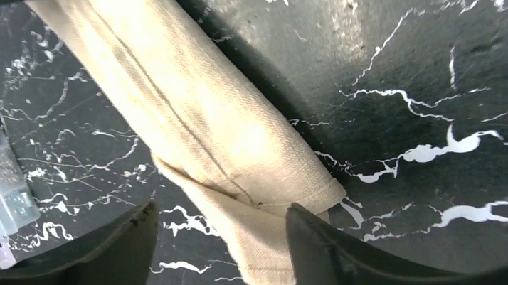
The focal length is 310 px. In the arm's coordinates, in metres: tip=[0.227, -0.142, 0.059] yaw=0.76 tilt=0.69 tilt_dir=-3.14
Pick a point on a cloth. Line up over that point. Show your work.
Cloth: at (232, 153)
Where the gripper would land: (252, 179)
Offset right in the picture ~ -0.013 m
Offset up in the picture ~ 0.014 m
Picture right, in the arm's axes = (cos(yaw), sin(yaw)) = (cos(0.76), sin(0.76)) = (0.725, 0.689)
Picture up, in the arm's axes = (-sin(yaw), cos(yaw)) = (-0.689, 0.725)
Move = offset right * picture right + offset up * picture up = -0.013 * (0.725, 0.689) + 0.014 * (-0.689, 0.725) = (-0.019, 0.001) m
Target = tip + move = (0.227, -0.142) + (-0.019, 0.001) = (0.208, -0.141) m
Distance to move = sqrt((-0.019)**2 + 0.001**2) = 0.019 m
Lined up before moving (within 0.02 m)? 0.019 < 0.02, so yes
